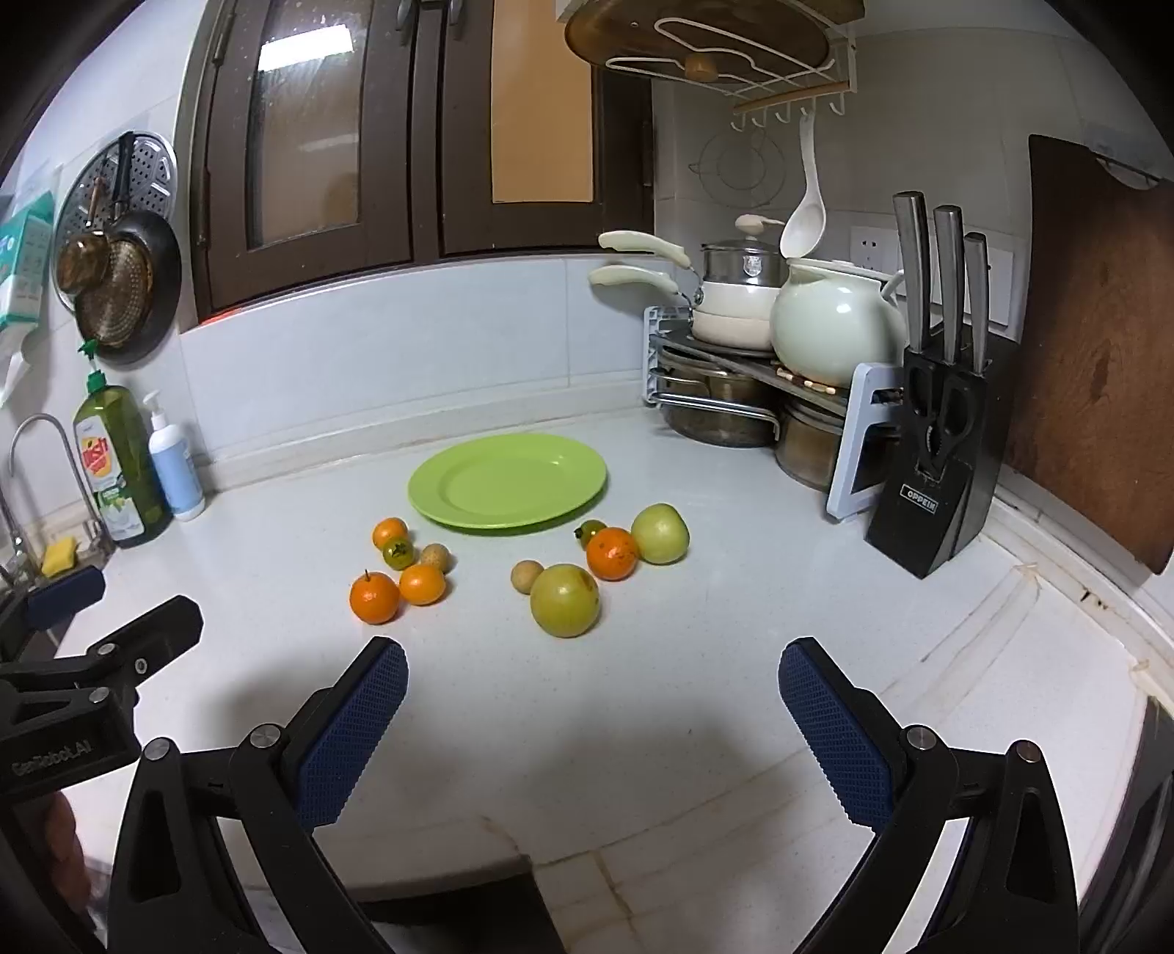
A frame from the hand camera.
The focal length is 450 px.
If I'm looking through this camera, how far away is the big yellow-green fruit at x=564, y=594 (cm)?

Close to 29.4 centimeters.

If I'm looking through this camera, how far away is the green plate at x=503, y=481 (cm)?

Close to 50.0 centimeters.

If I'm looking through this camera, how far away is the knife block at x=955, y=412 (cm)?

Close to 26.8 centimeters.

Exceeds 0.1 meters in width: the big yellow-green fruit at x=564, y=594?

No.

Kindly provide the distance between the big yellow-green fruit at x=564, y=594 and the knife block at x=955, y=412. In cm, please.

Estimated: 33.5 centimeters.

